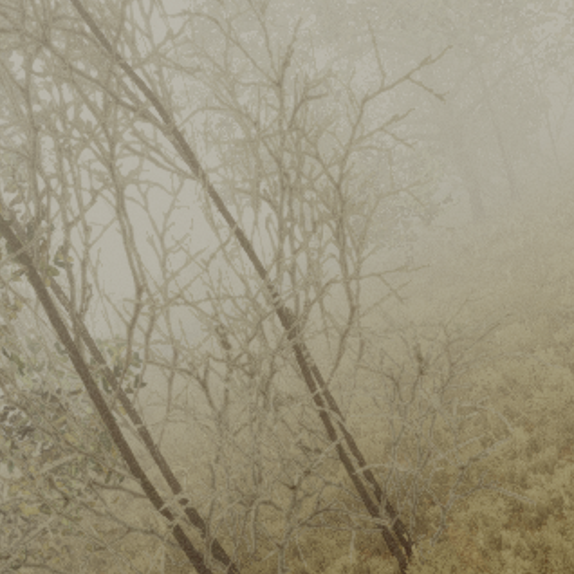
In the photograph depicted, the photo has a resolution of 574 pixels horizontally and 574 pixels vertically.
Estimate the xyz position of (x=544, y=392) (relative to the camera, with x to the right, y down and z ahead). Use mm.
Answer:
(3293, 1444, 7735)

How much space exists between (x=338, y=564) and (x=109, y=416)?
117 inches

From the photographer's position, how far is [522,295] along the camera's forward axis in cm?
1168

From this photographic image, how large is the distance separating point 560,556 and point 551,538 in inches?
19.9

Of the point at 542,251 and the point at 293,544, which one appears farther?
the point at 542,251

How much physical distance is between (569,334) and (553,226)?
6.04m

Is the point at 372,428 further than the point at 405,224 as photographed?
No

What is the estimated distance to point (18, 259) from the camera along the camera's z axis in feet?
17.3

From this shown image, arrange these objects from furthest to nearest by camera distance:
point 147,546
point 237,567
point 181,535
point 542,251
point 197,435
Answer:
point 542,251 > point 197,435 > point 147,546 > point 237,567 > point 181,535

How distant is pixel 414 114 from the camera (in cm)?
2450

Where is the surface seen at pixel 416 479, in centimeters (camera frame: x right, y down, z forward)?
(133, 203, 589)

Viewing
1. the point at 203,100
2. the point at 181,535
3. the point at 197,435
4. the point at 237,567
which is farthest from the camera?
the point at 203,100

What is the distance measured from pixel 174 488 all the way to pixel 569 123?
32.5 metres

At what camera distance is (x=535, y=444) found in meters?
7.24

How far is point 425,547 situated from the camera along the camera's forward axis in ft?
18.5

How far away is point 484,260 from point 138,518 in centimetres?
1075

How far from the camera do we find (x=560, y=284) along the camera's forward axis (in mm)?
11748

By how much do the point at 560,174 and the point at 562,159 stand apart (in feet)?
13.0

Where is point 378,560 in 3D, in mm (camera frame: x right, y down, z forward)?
(983, 2972, 5916)

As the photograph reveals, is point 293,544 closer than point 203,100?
Yes

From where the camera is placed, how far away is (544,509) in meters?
6.01

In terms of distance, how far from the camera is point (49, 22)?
516 cm

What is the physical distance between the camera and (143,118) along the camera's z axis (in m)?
5.33
